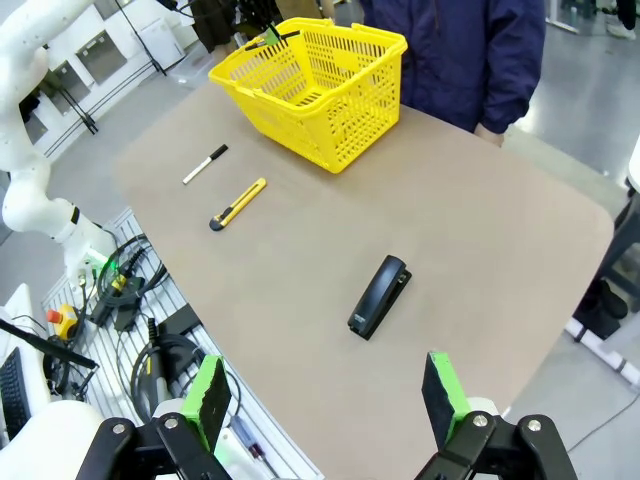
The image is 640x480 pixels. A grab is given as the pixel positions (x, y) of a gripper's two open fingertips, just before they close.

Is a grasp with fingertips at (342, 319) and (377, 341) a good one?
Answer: No

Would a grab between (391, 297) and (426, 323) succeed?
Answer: No

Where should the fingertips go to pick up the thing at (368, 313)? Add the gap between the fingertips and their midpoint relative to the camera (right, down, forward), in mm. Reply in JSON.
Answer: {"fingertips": [[361, 281], [401, 312]], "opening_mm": 77, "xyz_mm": [86, 67, 504]}

